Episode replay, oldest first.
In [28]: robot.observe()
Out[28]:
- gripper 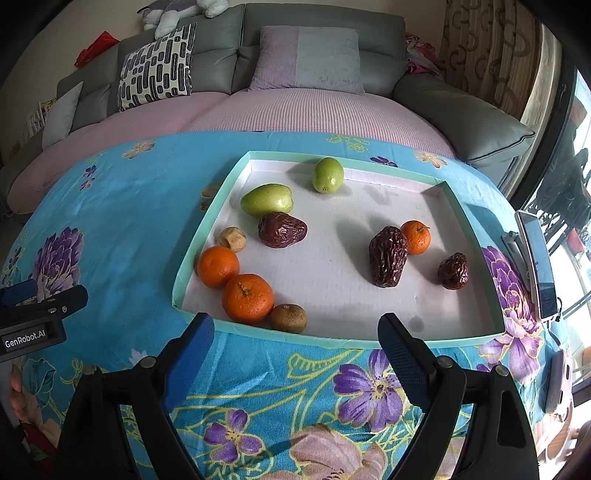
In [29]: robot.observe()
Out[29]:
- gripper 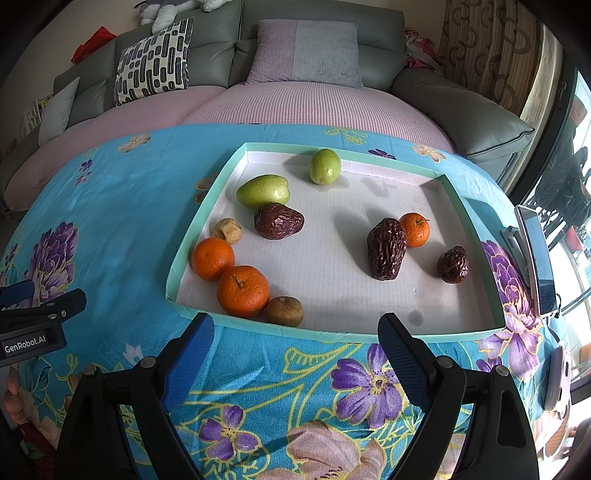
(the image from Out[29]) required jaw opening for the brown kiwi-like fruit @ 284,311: 2.7 cm
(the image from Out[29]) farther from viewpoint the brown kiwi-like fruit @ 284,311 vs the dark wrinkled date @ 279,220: the dark wrinkled date
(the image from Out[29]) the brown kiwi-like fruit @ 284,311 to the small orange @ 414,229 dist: 14.6 cm
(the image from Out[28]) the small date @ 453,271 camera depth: 17.5 cm
